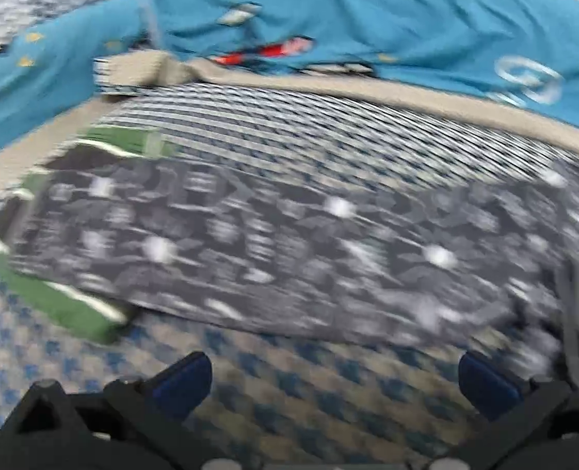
**hey which is further back, the spot at pixel column 64, row 173 or the spot at pixel column 294, row 9
a) the spot at pixel column 294, row 9
b) the spot at pixel column 64, row 173**
a

**hey which is further back, the green-edged garment @ column 63, row 303 or the spot at pixel column 402, row 434
a) the green-edged garment @ column 63, row 303
b) the spot at pixel column 402, row 434**
a

**hey which is further back, the spot at pixel column 214, row 153 or the spot at pixel column 403, row 230
a) the spot at pixel column 403, row 230
b) the spot at pixel column 214, row 153**
b

**hey which is further back, the spot at pixel column 423, row 111 or the spot at pixel column 116, row 49
a) the spot at pixel column 116, row 49
b) the spot at pixel column 423, row 111**
a

**dist the green-edged garment @ column 63, row 303 to the spot at pixel column 402, row 434?
a) 8.0 in
b) 18.9 in
c) 5.2 in
d) 12.3 in**
a

**Can you measure the spot at pixel column 64, row 173 to the spot at pixel column 214, row 153?
a) 8.7 in
b) 5.8 in
c) 3.9 in
d) 2.6 in**
b

